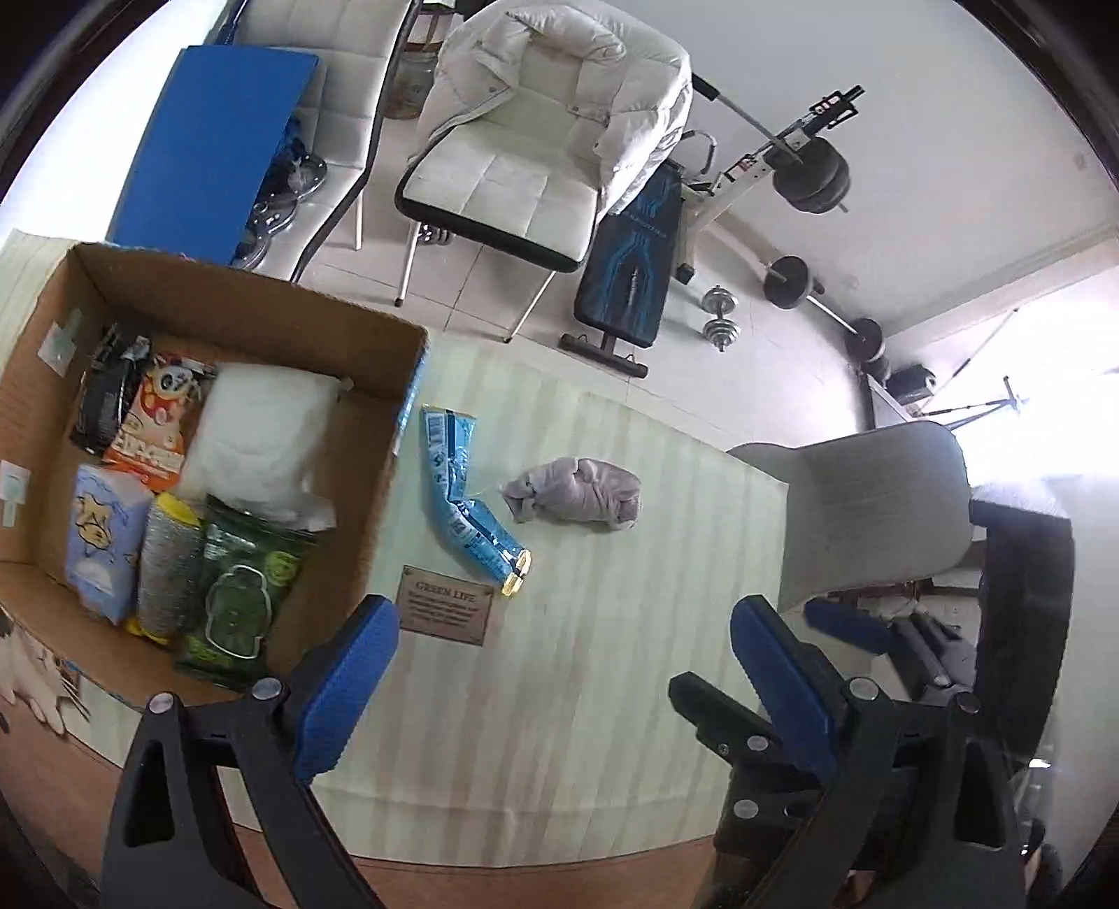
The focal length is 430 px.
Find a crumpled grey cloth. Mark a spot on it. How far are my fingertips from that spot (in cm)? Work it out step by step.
Where the fingertips would meet: at (562, 585), depth ≈ 13.1 cm
Crumpled grey cloth: at (576, 491), depth ≈ 37.9 cm
Forward = object depth - fingertip depth = 37.9 - 13.1 = 24.8 cm
Right of the fingertips ≈ 1.2 cm
Down from the fingertips ≈ -2.0 cm
Distance = √(forward² + right² + down²) = √(24.8² + 1.2² + (-2.0)²) = 24.9 cm
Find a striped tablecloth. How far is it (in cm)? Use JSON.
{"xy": [629, 663], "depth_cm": 40.6}
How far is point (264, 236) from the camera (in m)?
0.57
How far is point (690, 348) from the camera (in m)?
1.56
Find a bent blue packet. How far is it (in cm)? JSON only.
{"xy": [464, 506], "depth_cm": 34.4}
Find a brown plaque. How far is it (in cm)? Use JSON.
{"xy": [445, 614], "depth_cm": 34.1}
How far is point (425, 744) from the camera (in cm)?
30.8
